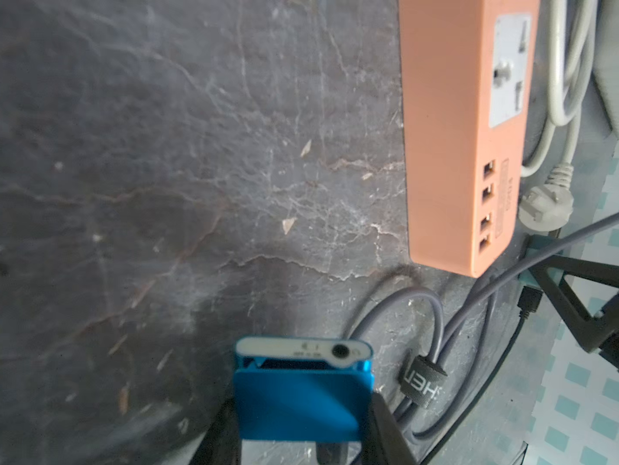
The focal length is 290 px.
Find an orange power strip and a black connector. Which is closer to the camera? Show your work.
Orange power strip: pixel (465, 42), depth ≈ 9.9 cm
Black connector: pixel (532, 295), depth ≈ 27.8 cm
Comparison: 9.9 < 27.8
Closer to the camera: orange power strip
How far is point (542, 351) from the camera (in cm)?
46.1
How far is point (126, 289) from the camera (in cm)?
7.2
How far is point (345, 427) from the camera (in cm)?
8.5
